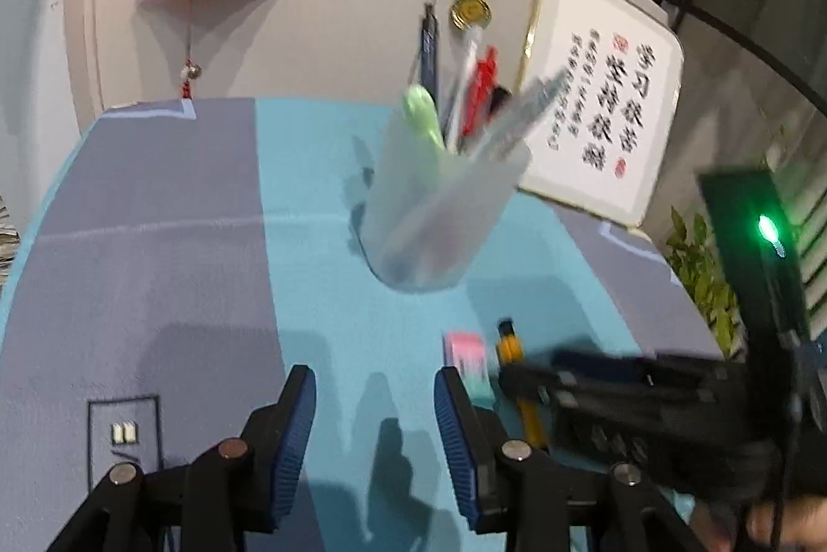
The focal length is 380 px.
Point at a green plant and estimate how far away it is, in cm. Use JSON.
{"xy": [692, 260], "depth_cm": 46.6}
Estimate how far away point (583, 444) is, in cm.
10.1
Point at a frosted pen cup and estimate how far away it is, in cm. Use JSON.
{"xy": [434, 204], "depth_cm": 17.5}
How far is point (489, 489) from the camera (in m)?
0.069
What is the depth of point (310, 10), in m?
0.442
